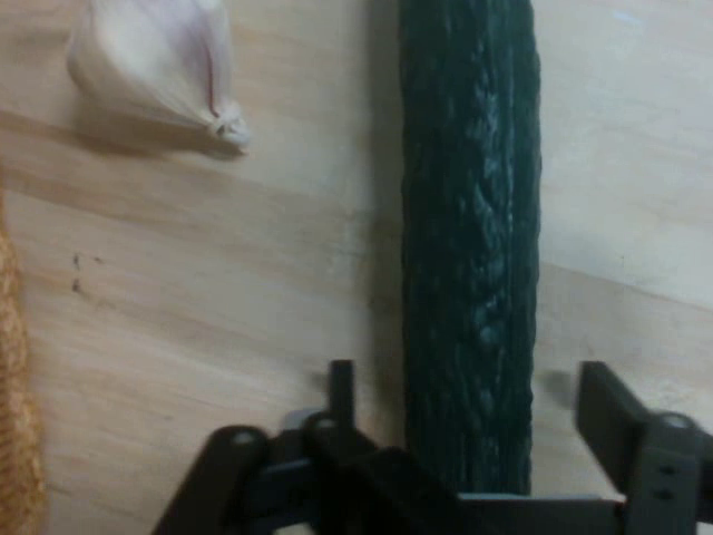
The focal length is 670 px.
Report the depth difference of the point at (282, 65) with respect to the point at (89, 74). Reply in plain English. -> It's 3.1 cm deeper.
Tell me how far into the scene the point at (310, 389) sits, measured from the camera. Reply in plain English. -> Around 21.5 cm.
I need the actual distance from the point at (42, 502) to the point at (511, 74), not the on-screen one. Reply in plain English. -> Straight line: 19.3 cm.
